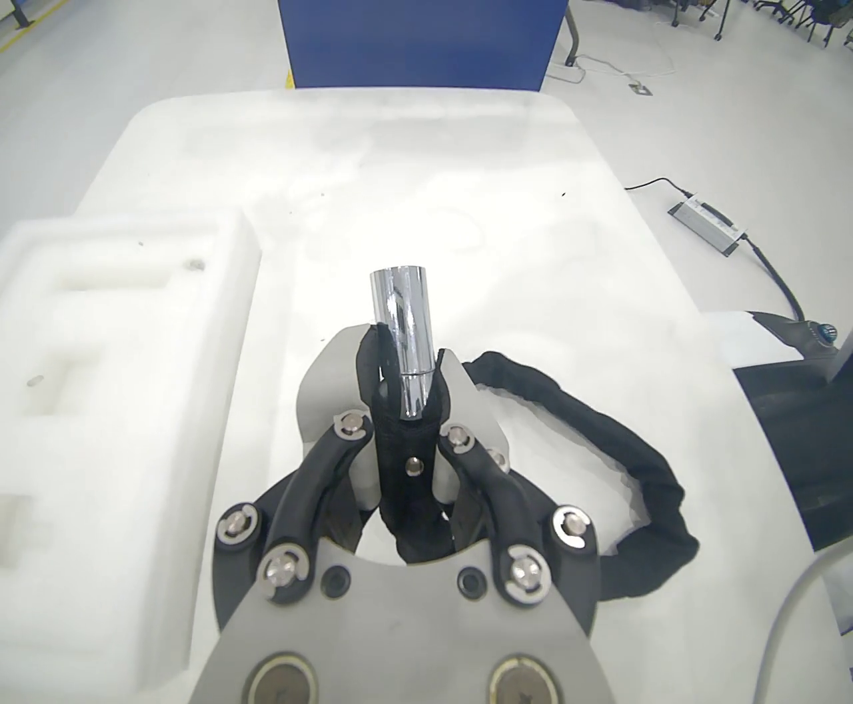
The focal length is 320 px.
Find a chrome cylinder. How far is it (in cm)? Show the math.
Position in the image: (401, 301)
Opposite edges: (396, 267), (414, 419)
Apparent size = √((414 - 396)² + (419 - 267)²) = 153 px
Actual size ≈ 5.3 cm
Depth = focal length × actual size / apparent size = 320 × 5.3 / 153 = 11.1 cm
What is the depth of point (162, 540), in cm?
14.8
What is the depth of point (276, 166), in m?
0.344
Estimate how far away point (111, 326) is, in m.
0.210
